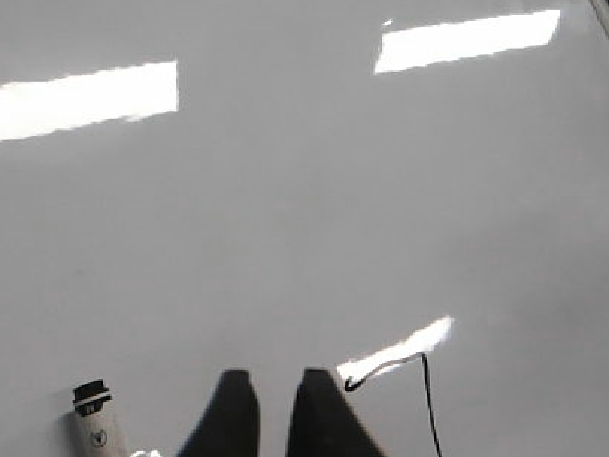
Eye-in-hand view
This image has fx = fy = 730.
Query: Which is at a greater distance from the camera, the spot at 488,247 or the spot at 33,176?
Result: the spot at 488,247
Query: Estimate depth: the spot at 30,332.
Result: approximately 0.309 metres
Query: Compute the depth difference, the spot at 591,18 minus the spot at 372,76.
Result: approximately 0.146 metres
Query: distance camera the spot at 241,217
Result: approximately 0.377 metres
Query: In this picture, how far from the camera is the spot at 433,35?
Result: approximately 0.494 metres
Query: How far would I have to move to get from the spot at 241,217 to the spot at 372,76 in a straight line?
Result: approximately 0.138 metres
